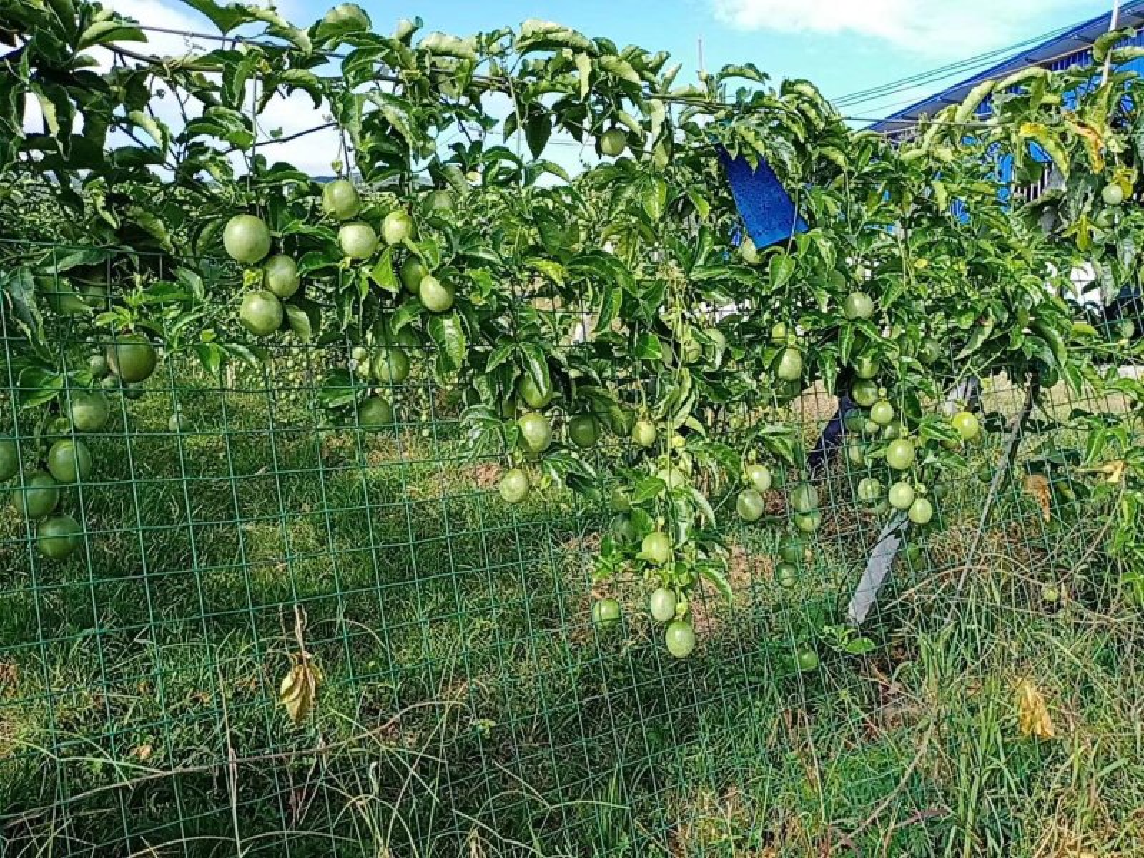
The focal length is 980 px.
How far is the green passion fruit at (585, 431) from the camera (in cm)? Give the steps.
Edges: (584, 414), (584, 448)
Physical span ≈ 6.0 cm
Span in pixels = 448 - 414 = 34 px
Depth = focal length * physical span / span in pixels = 980 * 6.0 / 34 = 172.9 cm
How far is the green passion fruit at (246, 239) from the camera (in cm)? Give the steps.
Edges: (246, 213), (246, 265)
Physical span ≈ 7.4 cm
Span in pixels = 265 - 213 = 52 px
Depth = focal length * physical span / span in pixels = 980 * 7.4 / 52 = 139.5 cm
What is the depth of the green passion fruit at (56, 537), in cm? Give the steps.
Edges: (36, 537), (81, 537)
Physical span ≈ 6.7 cm
Span in pixels = 81 - 36 = 45 px
Depth = focal length * physical span / span in pixels = 980 * 6.7 / 45 = 145.9 cm
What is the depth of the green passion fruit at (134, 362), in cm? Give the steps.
Edges: (106, 359), (157, 359)
Physical span ≈ 7.4 cm
Span in pixels = 157 - 106 = 51 px
Depth = focal length * physical span / span in pixels = 980 * 7.4 / 51 = 142.2 cm
